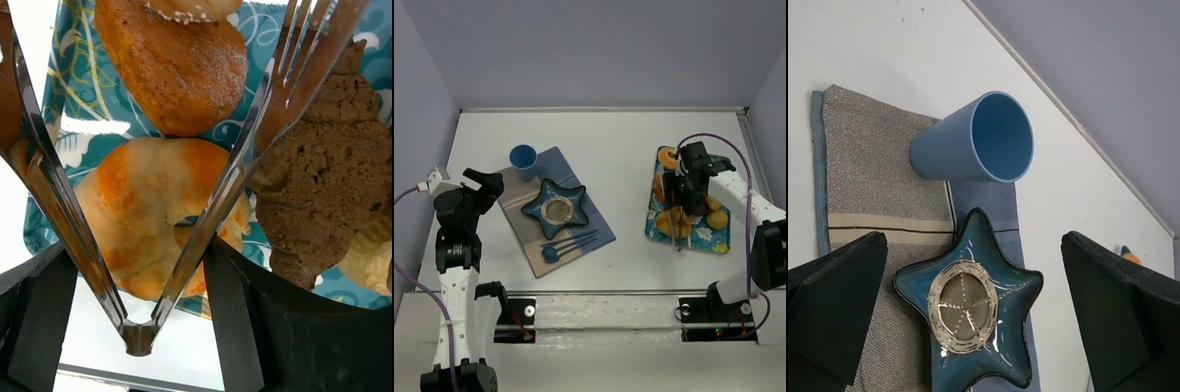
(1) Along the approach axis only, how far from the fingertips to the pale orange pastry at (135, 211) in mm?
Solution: 22 mm
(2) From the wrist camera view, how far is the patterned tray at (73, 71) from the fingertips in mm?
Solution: 100 mm
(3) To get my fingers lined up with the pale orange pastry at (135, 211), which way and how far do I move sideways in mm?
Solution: 3 mm to the left
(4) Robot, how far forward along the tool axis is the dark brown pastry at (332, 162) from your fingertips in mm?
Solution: 20 mm
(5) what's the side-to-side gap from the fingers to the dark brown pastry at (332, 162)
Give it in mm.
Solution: 83 mm to the right
